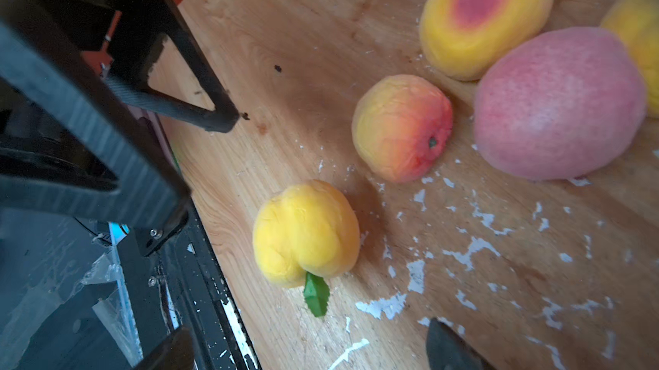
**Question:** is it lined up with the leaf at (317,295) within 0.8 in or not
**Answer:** No

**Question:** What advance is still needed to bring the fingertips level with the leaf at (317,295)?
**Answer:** That'd be 60 mm.

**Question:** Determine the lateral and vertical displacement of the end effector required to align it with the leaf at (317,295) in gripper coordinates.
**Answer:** You'd move 3 mm to the right and 44 mm down.

